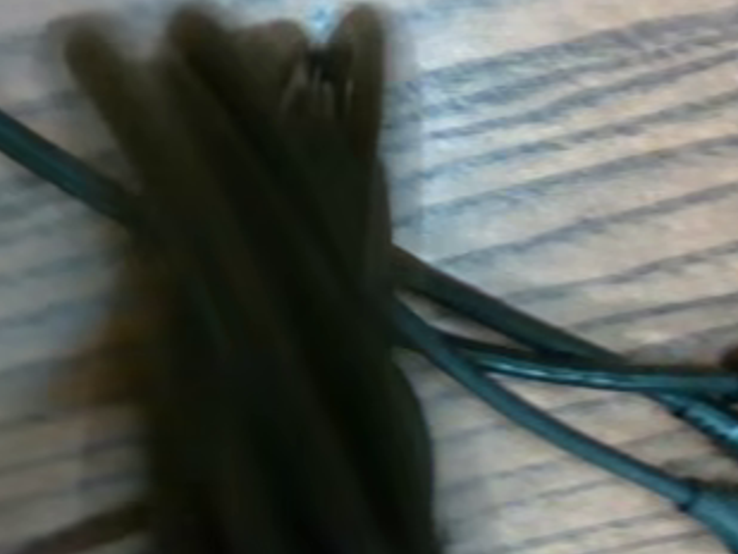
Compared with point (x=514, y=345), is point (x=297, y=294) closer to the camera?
Yep
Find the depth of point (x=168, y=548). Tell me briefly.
12.8 centimeters or so.
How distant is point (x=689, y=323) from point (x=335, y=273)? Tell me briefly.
About 7.1 centimeters, straight-line.
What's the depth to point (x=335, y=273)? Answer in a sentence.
The camera is 11.3 centimeters from point (x=335, y=273).
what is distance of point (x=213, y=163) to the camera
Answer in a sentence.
I'd estimate 11.7 centimeters.
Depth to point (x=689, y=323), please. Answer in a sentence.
The camera is 14.3 centimeters from point (x=689, y=323).
